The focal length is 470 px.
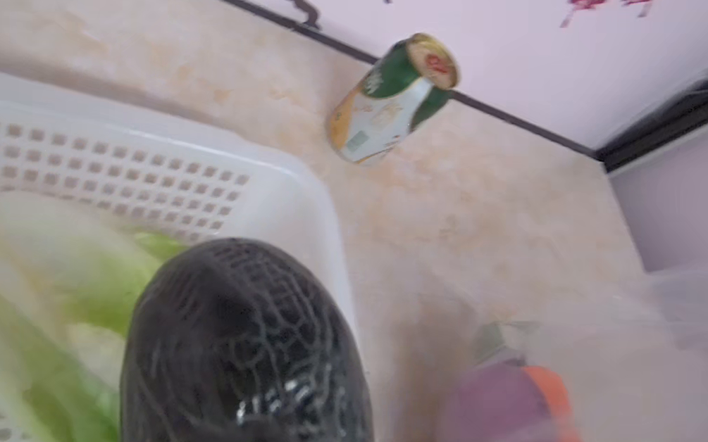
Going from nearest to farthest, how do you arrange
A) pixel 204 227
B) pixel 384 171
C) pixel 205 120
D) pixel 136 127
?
pixel 136 127 → pixel 204 227 → pixel 205 120 → pixel 384 171

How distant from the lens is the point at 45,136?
0.21 metres

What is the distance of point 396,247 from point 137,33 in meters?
0.30

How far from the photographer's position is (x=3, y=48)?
0.971 ft

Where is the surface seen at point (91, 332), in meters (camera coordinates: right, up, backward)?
(-0.114, -0.046, -0.186)

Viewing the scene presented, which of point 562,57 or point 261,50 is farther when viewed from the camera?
point 562,57

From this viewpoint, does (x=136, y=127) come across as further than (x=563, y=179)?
No

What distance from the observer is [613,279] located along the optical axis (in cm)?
68.7

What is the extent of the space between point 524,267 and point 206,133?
0.43 m

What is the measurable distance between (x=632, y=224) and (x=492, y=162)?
329 mm

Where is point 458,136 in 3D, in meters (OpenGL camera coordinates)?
(0.118, 0.096, -0.615)

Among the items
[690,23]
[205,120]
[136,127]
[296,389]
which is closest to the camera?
[296,389]

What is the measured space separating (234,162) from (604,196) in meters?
0.65

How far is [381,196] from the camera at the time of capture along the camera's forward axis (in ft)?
1.60

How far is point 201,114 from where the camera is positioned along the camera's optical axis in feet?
1.27

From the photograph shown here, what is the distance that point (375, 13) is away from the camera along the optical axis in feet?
1.87

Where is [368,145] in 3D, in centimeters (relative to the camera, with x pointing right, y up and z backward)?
(1.0, 6.6, -44.8)

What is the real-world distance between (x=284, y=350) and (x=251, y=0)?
522 mm

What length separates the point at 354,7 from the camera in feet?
1.83

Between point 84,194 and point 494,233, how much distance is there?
17.59 inches

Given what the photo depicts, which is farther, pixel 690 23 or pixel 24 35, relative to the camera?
pixel 690 23

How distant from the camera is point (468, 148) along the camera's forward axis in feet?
2.03

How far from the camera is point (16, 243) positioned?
0.19 m
